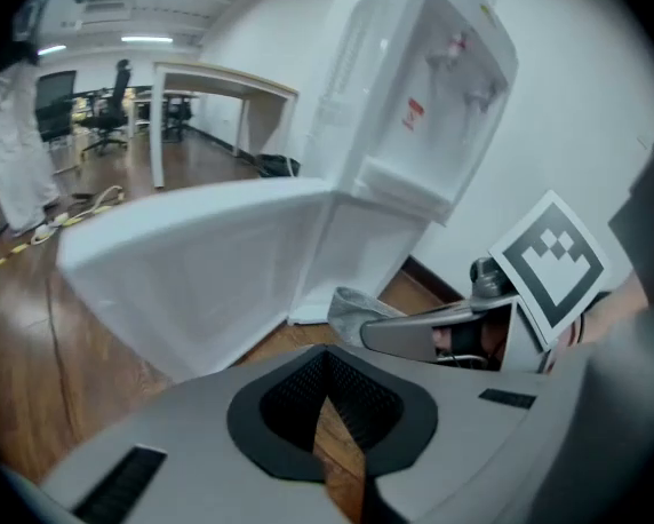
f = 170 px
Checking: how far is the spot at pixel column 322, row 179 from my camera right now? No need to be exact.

~0.25 m

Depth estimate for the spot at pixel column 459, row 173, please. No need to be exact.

~0.27 m

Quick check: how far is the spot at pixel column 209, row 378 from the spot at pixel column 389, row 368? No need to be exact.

~0.09 m

